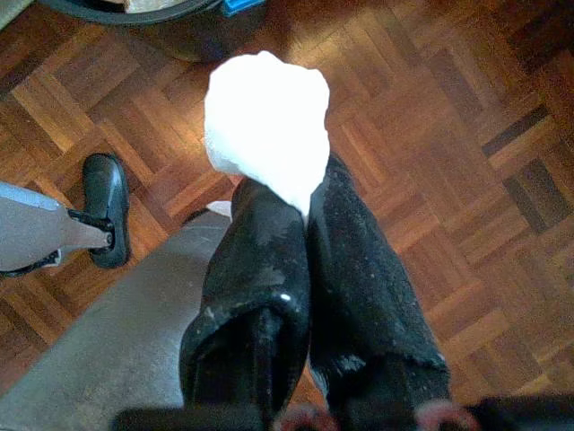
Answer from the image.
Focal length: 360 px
Which of the spot at 49,294 and the white crumpled paper wad seen at 266,121 is at the front, depth-wise? Use a full sentence.
Between the white crumpled paper wad seen at 266,121 and the spot at 49,294, the nearer to the camera turns out to be the white crumpled paper wad seen at 266,121.

Find the depth of the spot at 478,27. In millimeters, please. Use a full sentence.
The distance from the camera to the spot at 478,27 is 613 mm.

At what distance from the camera does the spot at 401,150 appear? In millimeters, please. Use a full sentence.
From the lens, the spot at 401,150 is about 664 mm away.

Give the range difference of the spot at 187,83 relative to the spot at 17,249. In millimeters, please. Use a full sentence.
The depth gap between the spot at 17,249 and the farther spot at 187,83 is 261 mm.

Taking the spot at 21,51 as the closer one, how much farther is the spot at 525,382? In millimeters, please. Use a full sentence.
The additional distance from the camera to the spot at 525,382, beyond the spot at 21,51, is 129 mm.

Checking: how far is the spot at 525,382 from the white crumpled paper wad seen at 266,121? In millimeters, please. Use a full sentence.
The spot at 525,382 and the white crumpled paper wad seen at 266,121 sit about 928 mm from each other.

